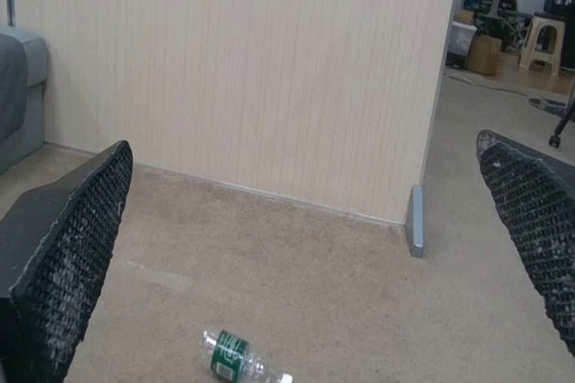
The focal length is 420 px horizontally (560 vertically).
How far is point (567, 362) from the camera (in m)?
0.925
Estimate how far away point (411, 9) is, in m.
1.173
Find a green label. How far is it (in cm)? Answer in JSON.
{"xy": [229, 354], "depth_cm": 75.3}
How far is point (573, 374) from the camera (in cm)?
89.6
